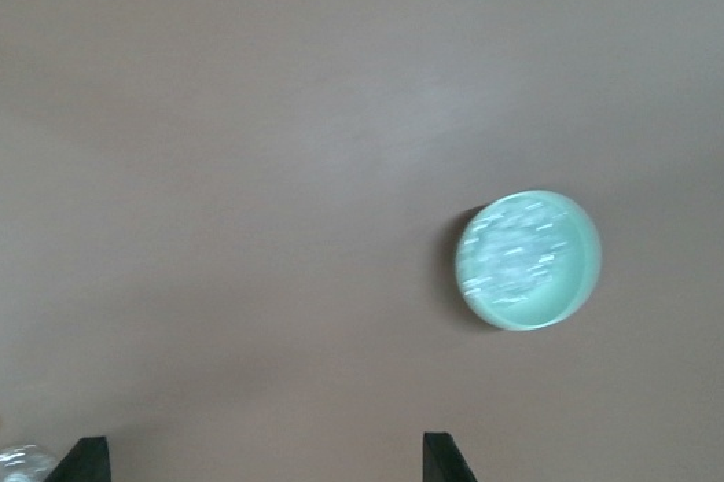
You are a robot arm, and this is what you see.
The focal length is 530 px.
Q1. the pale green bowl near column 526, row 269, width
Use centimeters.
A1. 14.2 cm

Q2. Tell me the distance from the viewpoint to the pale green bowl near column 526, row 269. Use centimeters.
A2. 54.3 cm

